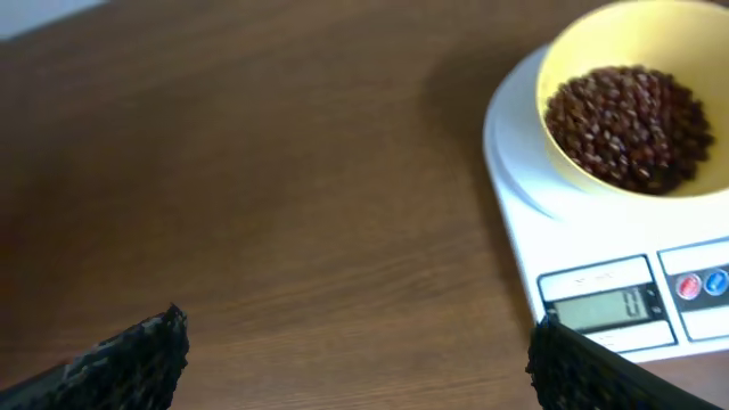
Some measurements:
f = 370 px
Relative to the pale-yellow bowl located at x=666, y=34, is the gripper positioned on the left or the right in this image? Answer in JSON.
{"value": "left"}

Quick check: is the white scale located at x=623, y=273 more than 10 cm away from the fingertips on the gripper, as the crow flies? Answer in JSON.
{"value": true}

On the screen, to get to the white scale located at x=623, y=273, which vertical direction does the pale-yellow bowl located at x=666, y=34 need to take? Answer in JSON.
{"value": "down"}

